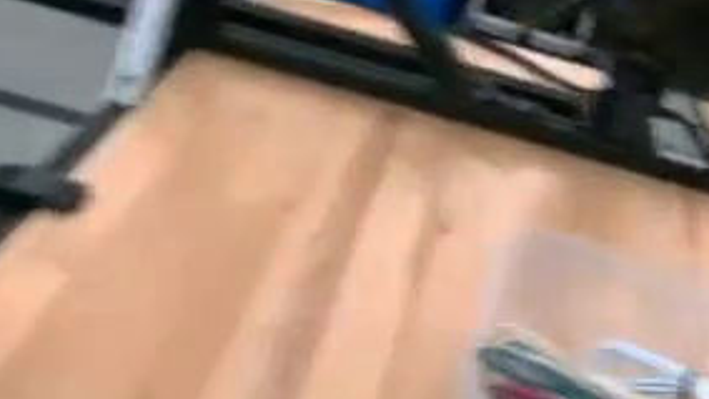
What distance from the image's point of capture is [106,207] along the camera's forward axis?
0.52 m

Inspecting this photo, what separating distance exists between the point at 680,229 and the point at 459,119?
0.655ft

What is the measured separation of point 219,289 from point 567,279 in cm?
22.9

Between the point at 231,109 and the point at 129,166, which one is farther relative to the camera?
the point at 231,109

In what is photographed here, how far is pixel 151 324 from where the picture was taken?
0.44 meters

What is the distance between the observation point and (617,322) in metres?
0.51

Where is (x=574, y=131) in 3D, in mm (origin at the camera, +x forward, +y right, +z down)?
(667, 183, -55)

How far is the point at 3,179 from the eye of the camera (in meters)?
0.51

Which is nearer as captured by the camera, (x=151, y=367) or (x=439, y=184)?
(x=151, y=367)

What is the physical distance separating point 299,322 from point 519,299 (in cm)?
14.5

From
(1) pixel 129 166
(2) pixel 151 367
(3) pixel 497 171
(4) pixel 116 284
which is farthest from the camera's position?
(3) pixel 497 171

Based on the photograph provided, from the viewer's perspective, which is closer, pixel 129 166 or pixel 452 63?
pixel 129 166

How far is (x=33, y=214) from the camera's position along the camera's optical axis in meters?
0.50

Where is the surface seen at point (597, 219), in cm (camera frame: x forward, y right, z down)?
(59.9, 18.3, 1.5)

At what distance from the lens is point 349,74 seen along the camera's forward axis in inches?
27.02

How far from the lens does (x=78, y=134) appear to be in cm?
57.5

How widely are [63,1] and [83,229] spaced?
28.8 cm

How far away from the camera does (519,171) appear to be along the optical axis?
2.093 feet

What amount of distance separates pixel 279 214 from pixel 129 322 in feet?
0.44

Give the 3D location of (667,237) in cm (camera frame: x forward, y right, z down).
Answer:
(59.6, 23.8, 2.8)

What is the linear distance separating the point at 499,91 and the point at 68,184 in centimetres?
37.1

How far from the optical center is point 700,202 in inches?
25.66

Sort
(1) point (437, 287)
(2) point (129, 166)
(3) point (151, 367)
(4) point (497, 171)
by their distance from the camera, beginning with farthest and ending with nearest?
(4) point (497, 171), (2) point (129, 166), (1) point (437, 287), (3) point (151, 367)
